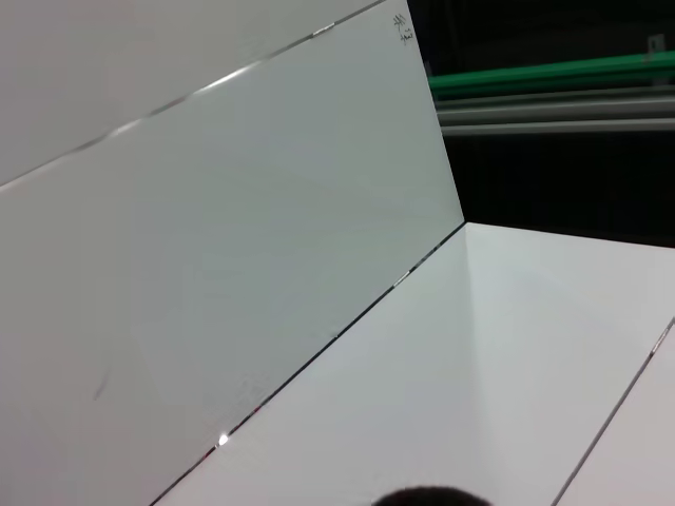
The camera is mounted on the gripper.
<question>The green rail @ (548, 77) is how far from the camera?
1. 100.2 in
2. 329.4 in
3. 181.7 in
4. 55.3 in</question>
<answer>4</answer>
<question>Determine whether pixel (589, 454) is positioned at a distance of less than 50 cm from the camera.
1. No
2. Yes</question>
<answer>1</answer>
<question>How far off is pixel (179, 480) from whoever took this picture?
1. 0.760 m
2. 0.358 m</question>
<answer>1</answer>
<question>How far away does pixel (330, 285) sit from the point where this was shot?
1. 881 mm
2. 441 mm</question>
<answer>1</answer>
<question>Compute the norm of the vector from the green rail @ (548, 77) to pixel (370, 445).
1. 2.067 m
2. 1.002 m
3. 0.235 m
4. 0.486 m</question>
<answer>2</answer>
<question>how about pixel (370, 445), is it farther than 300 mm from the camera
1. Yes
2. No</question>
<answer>1</answer>
